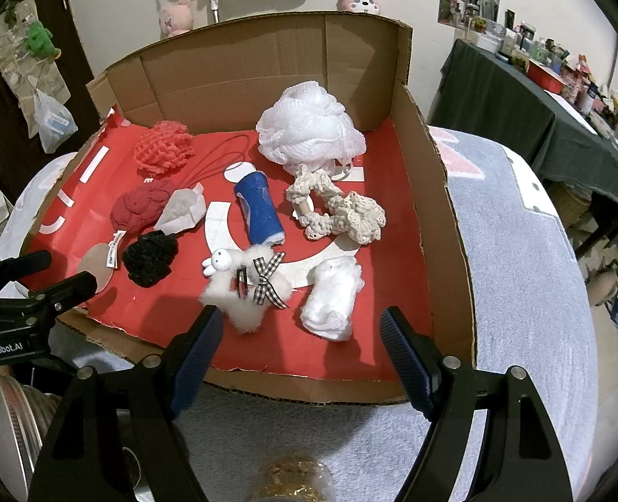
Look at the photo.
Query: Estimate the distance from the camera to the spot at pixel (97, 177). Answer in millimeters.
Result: About 218 mm.
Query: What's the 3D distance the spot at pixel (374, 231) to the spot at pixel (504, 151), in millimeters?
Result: About 278 mm.
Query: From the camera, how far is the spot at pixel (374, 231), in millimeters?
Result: About 170 mm.
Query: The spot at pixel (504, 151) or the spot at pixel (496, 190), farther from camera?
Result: The spot at pixel (504, 151).
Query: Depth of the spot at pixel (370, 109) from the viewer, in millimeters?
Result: About 239 mm.
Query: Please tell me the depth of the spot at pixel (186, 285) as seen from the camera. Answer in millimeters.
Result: About 175 mm.
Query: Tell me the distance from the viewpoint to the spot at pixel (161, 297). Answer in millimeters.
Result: About 169 mm.
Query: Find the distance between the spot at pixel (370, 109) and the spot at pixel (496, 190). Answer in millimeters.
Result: About 166 mm.
